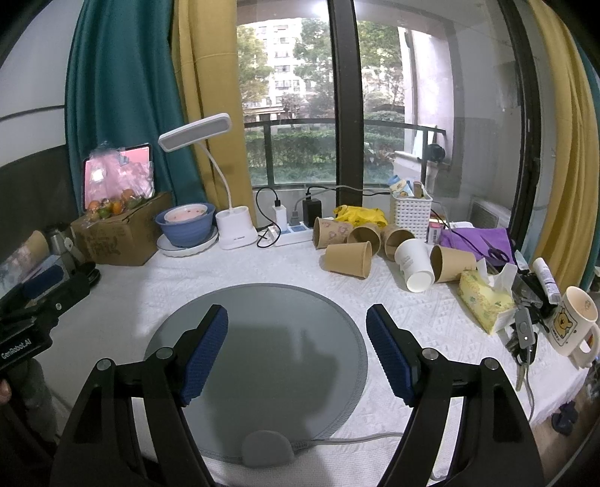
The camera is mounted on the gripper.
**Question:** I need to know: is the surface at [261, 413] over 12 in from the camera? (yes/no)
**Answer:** No

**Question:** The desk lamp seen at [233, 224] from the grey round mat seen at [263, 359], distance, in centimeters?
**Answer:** Approx. 39.0 cm

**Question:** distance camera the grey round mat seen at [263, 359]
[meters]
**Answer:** Approx. 0.272 m

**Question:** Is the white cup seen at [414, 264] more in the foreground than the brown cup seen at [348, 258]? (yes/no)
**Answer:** Yes

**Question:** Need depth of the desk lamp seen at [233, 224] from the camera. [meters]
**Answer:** Approx. 0.583 m

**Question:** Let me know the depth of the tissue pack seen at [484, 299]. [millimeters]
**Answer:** Approx. 264 mm

